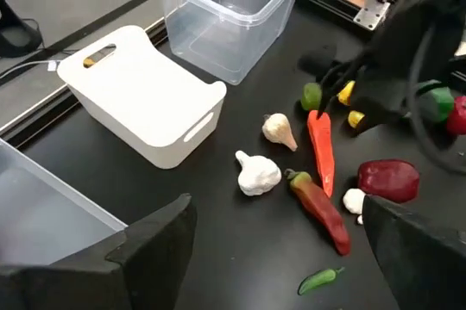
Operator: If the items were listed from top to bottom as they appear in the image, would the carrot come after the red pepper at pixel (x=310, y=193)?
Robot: no
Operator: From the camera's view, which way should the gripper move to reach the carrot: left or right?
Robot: right
